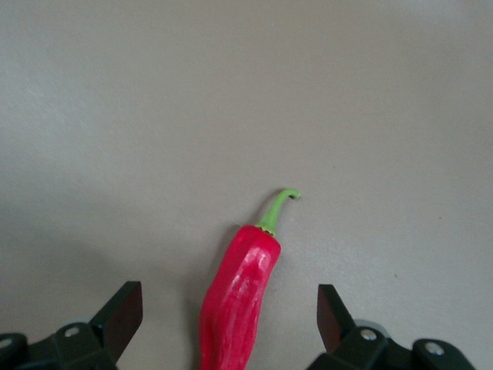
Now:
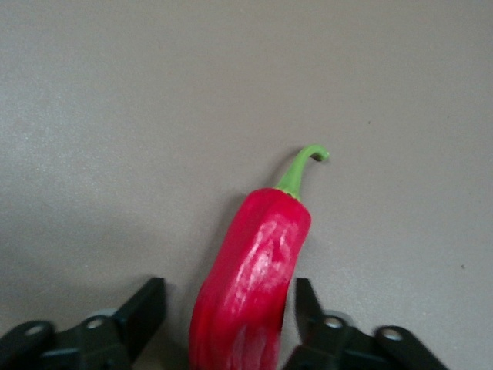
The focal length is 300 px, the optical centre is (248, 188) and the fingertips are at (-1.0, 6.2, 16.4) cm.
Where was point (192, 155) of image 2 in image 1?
[199, 195]
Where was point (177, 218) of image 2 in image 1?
[189, 242]
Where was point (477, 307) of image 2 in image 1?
[403, 303]
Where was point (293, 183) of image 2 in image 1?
[271, 222]
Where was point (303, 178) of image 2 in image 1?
[280, 213]
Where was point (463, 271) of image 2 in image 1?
[395, 279]
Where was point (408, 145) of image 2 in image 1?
[364, 184]
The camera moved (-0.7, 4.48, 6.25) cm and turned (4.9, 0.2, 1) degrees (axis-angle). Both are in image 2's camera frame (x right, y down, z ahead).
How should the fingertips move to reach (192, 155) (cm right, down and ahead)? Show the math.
Same point in image 1: (199, 195)
Lens distortion: small
Without the rotation = (199, 195) rotated by (-4.9, -0.2, -1) degrees = (198, 222)
Shift in y = 222 - 155 = 67 px
Pixels from centre = 222 - 188 = 34 px
Depth = (focal length * move down - pixels from centre * move ahead) / shift = (300 * 4.48 - 34 * 6.25) / 67 = (1344 - 212.5) / 67 = 1131.5 / 67 = 16.9 cm
Right of the camera = (x - centre x) * depth / focal length = (192 - 248) * 16.9 / 300 = -3.2 cm
Down from the camera = (y - centre y) * depth / focal length = (155 - 188) * 16.9 / 300 = -1.9 cm
From the fingertips = (right, down, depth) - fingertips = (-3.2, -1.9, 16.9) - (-1.0, 6.2, 16.4) = (-2.2, -8.1, 0.5) cm
Between the fingers? no
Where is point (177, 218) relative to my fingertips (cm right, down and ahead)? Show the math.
Same point in image 1: (189, 242)
Lens distortion: small
Without the rotation = (189, 242) rotated by (-4.9, -0.2, -1) degrees = (188, 270)
Shift in y = 270 - 218 = 52 px
Pixels from centre = 270 - 188 = 82 px
Depth = (focal length * move down - pixels from centre * move ahead) / shift = (300 * 4.48 - 82 * 6.25) / 52 = (1344 - 512.5) / 52 = 831.5 / 52 = 16.0 cm
Right of the camera = (x - centre x) * depth / focal length = (177 - 248) * 16.0 / 300 = -3.8 cm
Down from the camera = (y - centre y) * depth / focal length = (218 - 188) * 16.0 / 300 = 1.6 cm
From the fingertips = (right, down, depth) - fingertips = (-3.8, 1.6, 16.0) - (-1.0, 6.2, 16.4) = (-2.8, -4.6, -0.4) cm
Between the fingers? no
